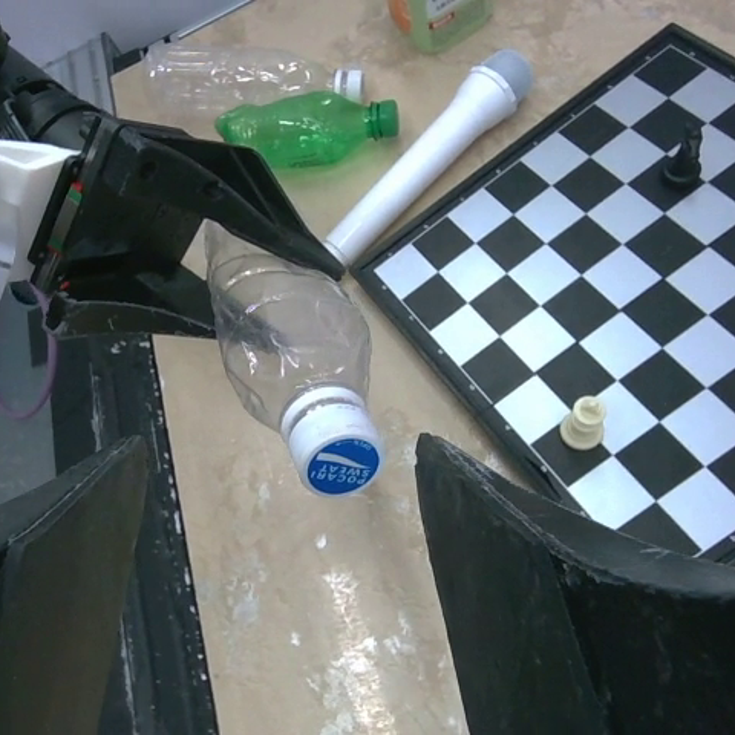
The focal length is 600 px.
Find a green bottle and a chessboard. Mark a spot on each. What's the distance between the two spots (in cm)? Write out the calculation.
Green bottle: pixel (305, 130), depth ≈ 52.6 cm
Chessboard: pixel (567, 276), depth ≈ 42.6 cm
Offset in the image plane ≈ 23.3 cm
Depth offset = 52.6 - 42.6 = 10.0 cm
Straight-line distance = √(offset in the image plane² + depth offset²) = √(23.3² + 10.0²) = 25.4 cm
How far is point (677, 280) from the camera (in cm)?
40.0
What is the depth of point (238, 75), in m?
0.575
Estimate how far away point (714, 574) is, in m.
0.067
